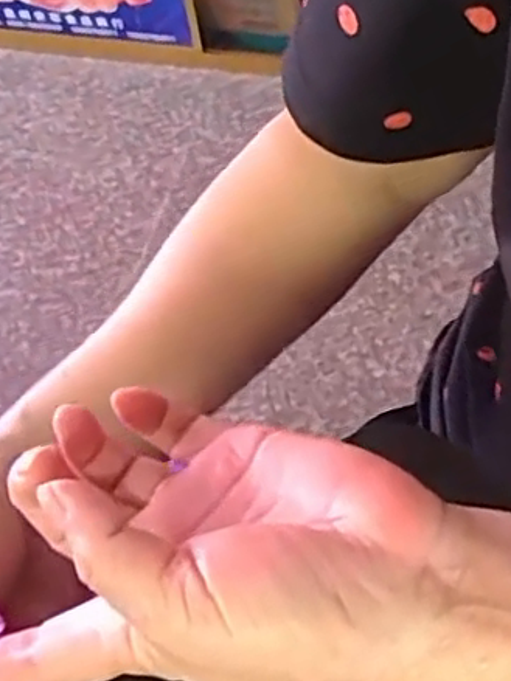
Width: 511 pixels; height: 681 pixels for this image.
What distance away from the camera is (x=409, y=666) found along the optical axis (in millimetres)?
234

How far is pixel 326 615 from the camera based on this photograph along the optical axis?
23.2 centimetres

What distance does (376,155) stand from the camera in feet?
1.08

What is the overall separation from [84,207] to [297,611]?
50.06 inches

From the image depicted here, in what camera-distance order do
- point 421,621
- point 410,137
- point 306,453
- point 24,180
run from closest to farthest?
point 421,621 < point 306,453 < point 410,137 < point 24,180

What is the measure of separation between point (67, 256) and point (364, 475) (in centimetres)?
119.0

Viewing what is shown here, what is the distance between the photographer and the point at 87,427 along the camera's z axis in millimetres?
291

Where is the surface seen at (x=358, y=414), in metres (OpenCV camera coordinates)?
(0.136, 0.095, 1.193)

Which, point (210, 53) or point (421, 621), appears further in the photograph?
point (210, 53)

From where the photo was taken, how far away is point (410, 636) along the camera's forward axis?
0.762 feet

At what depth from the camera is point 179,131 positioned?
4.965 feet

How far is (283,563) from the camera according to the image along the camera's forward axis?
23.7 cm

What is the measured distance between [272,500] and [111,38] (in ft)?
4.87

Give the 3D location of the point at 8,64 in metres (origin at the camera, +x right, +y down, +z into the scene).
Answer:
(-0.487, -0.546, 1.701)

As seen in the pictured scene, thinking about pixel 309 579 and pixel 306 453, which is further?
pixel 306 453

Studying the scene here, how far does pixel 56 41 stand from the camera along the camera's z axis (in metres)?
1.66

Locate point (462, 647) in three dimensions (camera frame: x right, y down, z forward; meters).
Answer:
(0.052, 0.076, 0.233)

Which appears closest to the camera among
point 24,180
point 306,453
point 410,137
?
point 306,453

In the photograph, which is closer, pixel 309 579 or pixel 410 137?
pixel 309 579

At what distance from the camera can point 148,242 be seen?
1388 mm

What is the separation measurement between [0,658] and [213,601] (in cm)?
9.1

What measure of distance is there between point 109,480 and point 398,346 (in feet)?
3.16

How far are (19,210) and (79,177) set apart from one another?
11.3cm
